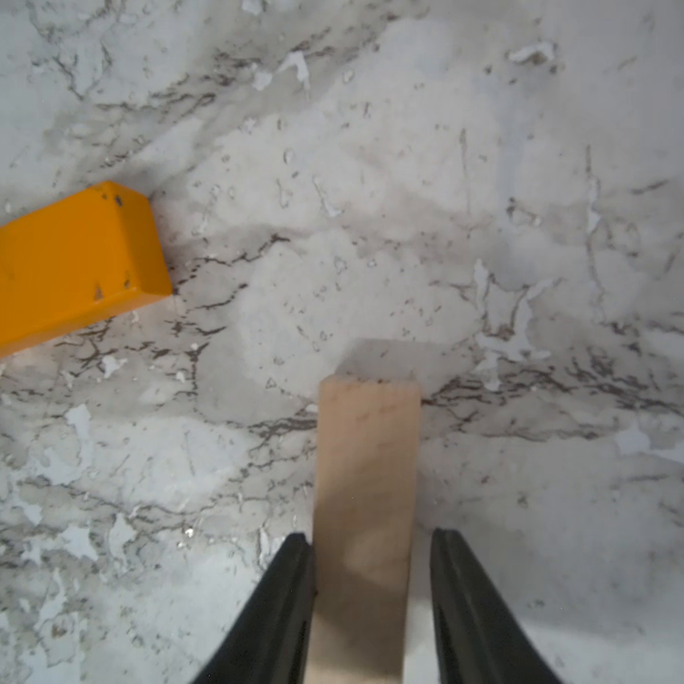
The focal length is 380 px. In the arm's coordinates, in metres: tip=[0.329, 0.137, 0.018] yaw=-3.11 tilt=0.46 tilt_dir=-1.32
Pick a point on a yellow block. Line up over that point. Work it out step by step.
Yellow block: pixel (70, 267)
Spot straight below the gripper: (366, 557)
Offset right in the picture: about -0.077 m
Offset up in the picture: about 0.067 m
Picture right, in the arm's axes = (cos(yaw), sin(yaw)) = (cos(-3.11), sin(-3.11)) = (-1.000, -0.032)
Picture up, in the arm's axes = (-sin(yaw), cos(yaw)) = (0.032, -1.000)
Move = offset right * picture right + offset up * picture up = -0.077 * (-1.000, -0.032) + 0.067 * (0.032, -1.000) = (0.079, -0.065) m
New position = tip + move = (0.329, 0.137) + (0.079, -0.065) = (0.408, 0.072) m
Distance to move = sqrt(0.079^2 + (-0.065)^2) = 0.102 m
Lined up before moving (within 0.02 m)? 0.102 >= 0.02, so no
